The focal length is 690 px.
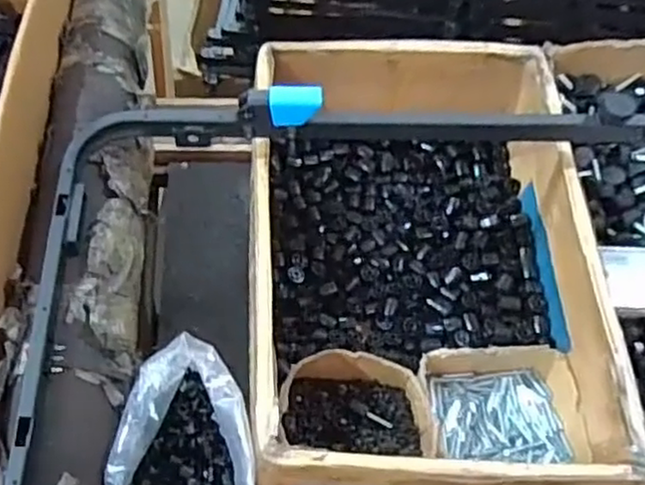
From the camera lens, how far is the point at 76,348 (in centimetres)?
62.6

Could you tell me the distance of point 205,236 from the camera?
972 mm

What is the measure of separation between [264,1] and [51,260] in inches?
54.95

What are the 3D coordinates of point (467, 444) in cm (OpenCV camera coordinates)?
(15.0, 22.1, 78.1)

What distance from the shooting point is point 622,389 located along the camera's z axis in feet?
2.276

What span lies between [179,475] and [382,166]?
1.658ft

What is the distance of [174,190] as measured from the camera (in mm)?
987

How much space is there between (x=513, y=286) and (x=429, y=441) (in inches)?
8.87

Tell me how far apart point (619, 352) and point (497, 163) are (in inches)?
13.64

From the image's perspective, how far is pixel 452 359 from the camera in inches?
31.13

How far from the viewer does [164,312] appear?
2.904ft

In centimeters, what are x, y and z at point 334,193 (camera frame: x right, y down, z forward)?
(0.8, -6.2, 94.7)

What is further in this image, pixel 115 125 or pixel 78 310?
pixel 115 125

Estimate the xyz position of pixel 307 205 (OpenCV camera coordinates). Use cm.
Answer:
(-2.7, -4.6, 92.6)

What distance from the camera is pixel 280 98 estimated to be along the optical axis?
735 millimetres

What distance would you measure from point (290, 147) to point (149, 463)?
1.548ft

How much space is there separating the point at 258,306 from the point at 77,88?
35.5 cm

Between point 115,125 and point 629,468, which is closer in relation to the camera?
point 629,468

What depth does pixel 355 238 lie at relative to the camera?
917 millimetres

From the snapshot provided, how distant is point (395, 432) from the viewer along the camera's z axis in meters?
0.776
